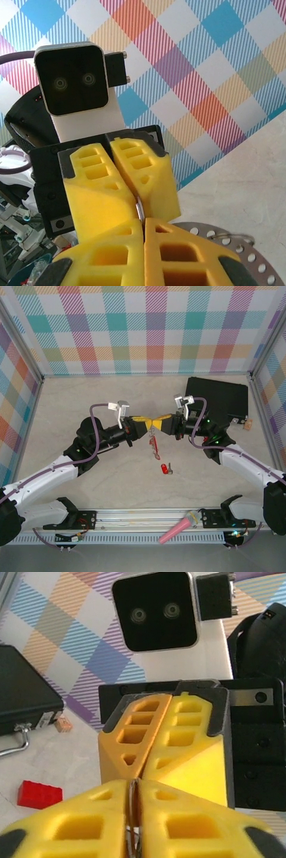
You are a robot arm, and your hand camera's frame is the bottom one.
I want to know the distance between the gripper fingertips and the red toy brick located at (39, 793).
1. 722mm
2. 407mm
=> 2.
